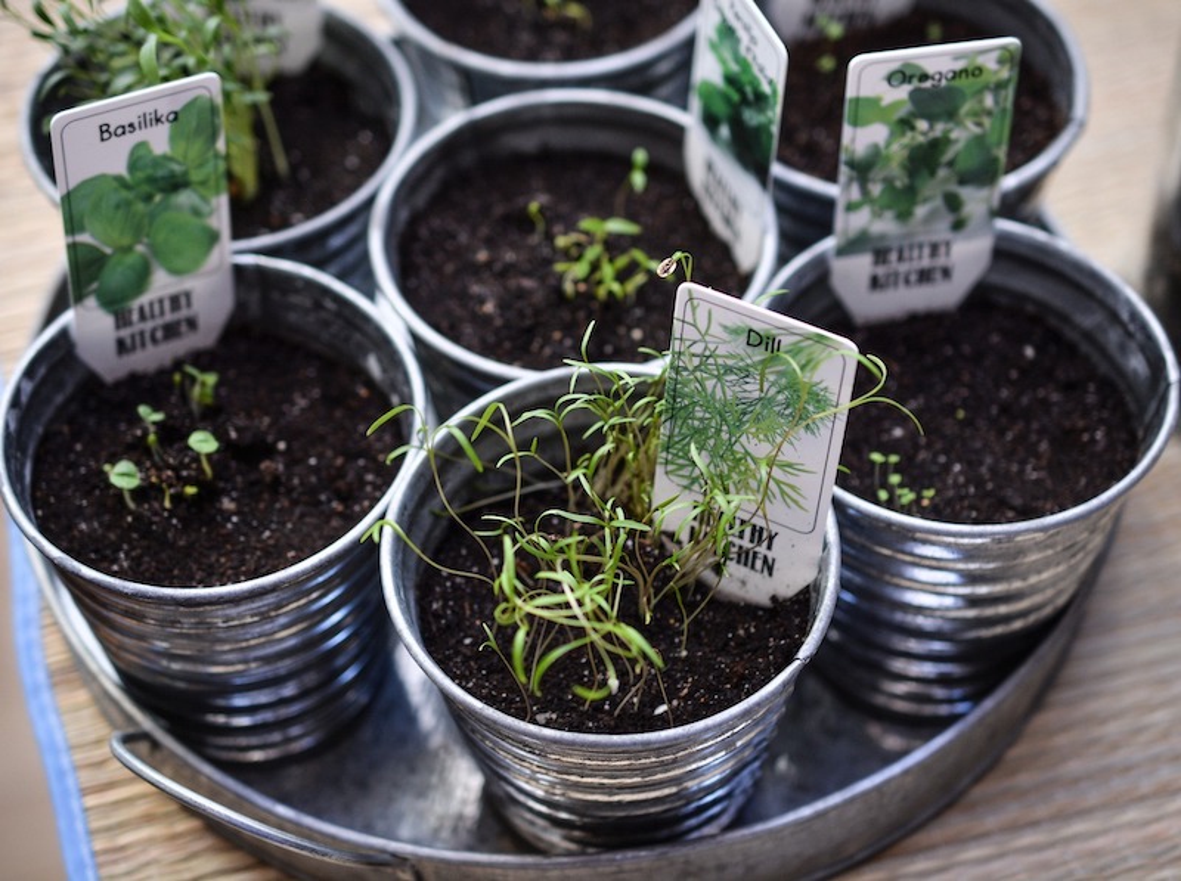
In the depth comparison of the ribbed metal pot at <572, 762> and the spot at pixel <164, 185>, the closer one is the ribbed metal pot at <572, 762>.
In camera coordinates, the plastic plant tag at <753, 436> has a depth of 46.7 cm.
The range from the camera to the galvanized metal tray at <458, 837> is 51.5 cm.
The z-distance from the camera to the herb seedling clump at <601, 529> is 51.2 cm.
